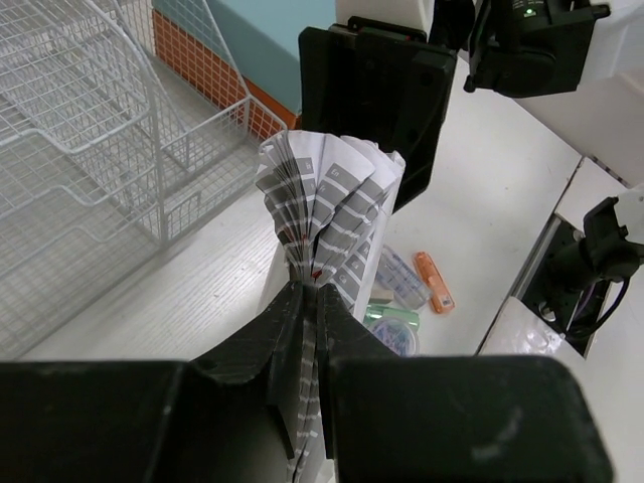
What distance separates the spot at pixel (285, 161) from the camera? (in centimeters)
14.2 centimeters
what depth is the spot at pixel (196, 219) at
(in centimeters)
46.1 centimeters
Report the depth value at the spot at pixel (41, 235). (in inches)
15.9 inches
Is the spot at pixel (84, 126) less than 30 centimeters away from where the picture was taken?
no
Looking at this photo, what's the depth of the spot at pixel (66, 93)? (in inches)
19.1 inches
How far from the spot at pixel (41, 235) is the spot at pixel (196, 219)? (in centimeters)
15.6 centimeters
